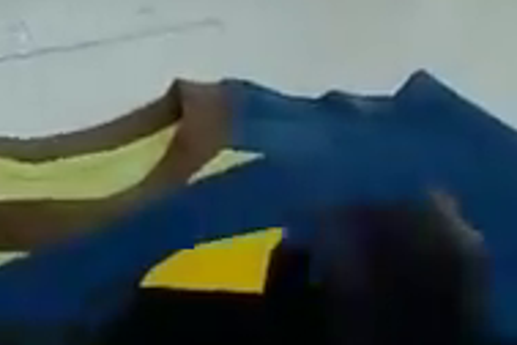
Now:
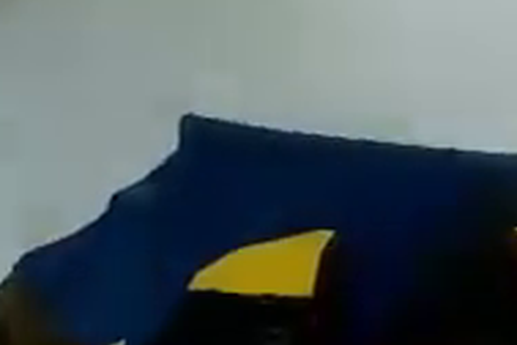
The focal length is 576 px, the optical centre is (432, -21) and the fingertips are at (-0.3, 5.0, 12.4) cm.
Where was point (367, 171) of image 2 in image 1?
out of view
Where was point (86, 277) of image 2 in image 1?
[276, 119]
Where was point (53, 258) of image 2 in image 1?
[257, 95]
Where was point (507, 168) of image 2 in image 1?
out of view
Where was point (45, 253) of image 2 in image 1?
[253, 88]
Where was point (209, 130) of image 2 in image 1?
[432, 88]
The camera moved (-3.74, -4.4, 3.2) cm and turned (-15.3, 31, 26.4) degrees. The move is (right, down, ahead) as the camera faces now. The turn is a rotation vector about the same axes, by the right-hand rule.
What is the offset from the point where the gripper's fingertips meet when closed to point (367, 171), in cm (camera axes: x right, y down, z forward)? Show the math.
Match in image 1: out of view, so can't triangulate
Estimated depth ~ 17.0 cm
Right of the camera ~ -2.0 cm
Down from the camera ~ 5.9 cm
Offset = (right, down, depth) - fingertips = (-2.0, 5.9, 17.0) - (-0.3, 5.0, 12.4) = (-1.7, 0.9, 4.6) cm
If I closed now, would that point be between the fingertips? no
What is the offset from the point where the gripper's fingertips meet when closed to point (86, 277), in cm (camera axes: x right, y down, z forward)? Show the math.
Match in image 1: (276, 119)
Lens distortion: too large to triangulate
Estimated depth ~ 14.1 cm
Right of the camera ~ -11.1 cm
Down from the camera ~ 9.5 cm
Offset = (right, down, depth) - fingertips = (-11.1, 9.5, 14.1) - (-0.3, 5.0, 12.4) = (-10.8, 4.5, 1.7) cm
If I closed now, would that point be between the fingertips? no
